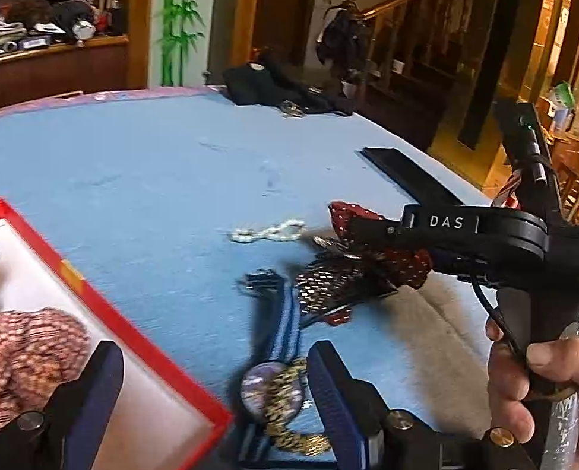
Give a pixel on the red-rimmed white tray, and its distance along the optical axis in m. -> x=154, y=349, 0.175 m
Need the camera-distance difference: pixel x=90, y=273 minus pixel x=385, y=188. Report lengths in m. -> Around -0.219 m.
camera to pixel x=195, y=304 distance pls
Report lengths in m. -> Around 0.240 m.
